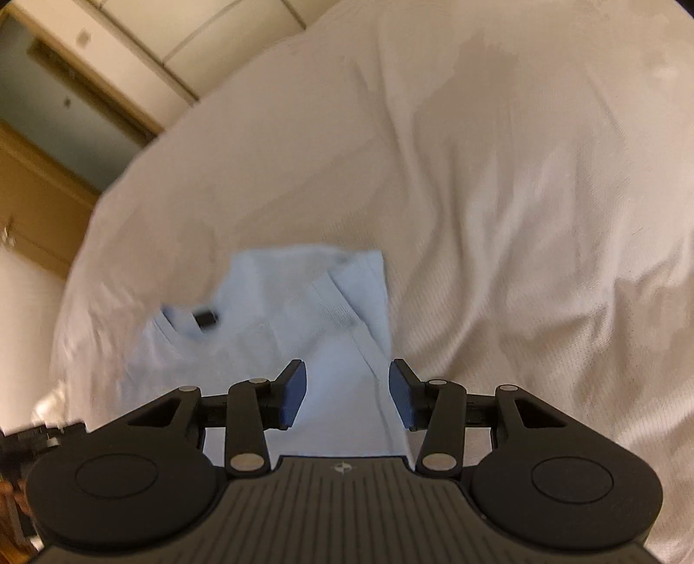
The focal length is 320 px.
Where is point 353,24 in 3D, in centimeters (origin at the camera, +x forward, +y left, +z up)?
(52.7, -2.5, 59.5)

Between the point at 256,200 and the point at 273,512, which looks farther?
the point at 256,200

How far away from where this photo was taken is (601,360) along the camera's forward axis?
16.9cm

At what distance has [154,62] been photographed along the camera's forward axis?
132.8cm

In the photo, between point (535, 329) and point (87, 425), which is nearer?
point (535, 329)

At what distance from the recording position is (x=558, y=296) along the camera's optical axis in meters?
0.202

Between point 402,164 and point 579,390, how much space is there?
266mm

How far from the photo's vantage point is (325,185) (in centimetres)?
40.1

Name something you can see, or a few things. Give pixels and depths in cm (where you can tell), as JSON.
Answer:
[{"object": "white bedspread", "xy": [520, 195], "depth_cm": 22.2}, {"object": "wooden door", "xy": [45, 191]}]

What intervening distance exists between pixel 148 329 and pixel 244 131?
441mm

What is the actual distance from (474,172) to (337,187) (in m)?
0.182

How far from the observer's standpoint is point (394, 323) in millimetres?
274

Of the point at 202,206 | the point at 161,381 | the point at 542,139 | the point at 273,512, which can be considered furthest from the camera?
the point at 202,206

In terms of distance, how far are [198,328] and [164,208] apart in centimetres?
40.9

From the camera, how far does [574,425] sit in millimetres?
60

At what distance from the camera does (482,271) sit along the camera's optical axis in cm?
24.2

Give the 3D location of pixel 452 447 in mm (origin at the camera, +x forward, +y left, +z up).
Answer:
(62, -24, -33)

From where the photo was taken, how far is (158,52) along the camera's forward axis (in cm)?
128.9
